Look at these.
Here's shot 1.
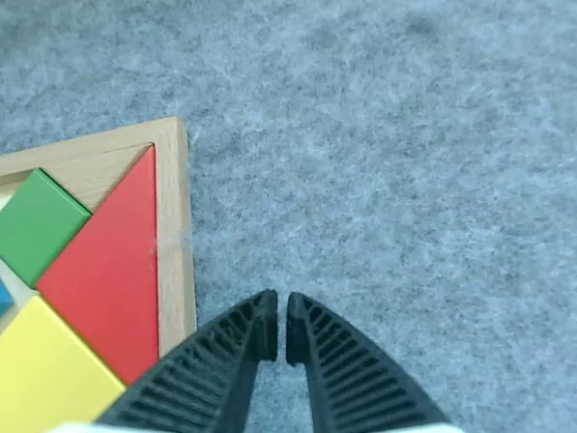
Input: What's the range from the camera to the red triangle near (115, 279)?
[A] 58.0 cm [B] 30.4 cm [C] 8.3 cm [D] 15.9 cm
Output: D
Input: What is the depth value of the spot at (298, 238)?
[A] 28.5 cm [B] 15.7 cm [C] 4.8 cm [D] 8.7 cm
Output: B
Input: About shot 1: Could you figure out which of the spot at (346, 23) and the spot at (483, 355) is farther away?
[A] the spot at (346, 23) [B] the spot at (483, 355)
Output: A
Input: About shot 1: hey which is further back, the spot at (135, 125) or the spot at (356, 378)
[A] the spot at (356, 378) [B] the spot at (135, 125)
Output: B
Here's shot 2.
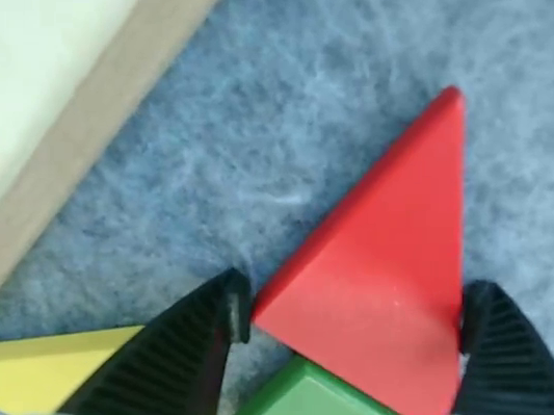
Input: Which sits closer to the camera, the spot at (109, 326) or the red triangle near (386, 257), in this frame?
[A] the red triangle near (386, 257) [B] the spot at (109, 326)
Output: A
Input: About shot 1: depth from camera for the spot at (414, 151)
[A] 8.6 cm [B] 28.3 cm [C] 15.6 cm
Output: C
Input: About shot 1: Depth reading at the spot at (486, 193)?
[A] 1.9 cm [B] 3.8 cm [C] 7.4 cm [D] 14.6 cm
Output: D
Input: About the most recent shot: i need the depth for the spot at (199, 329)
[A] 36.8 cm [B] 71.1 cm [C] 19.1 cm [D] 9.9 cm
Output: D
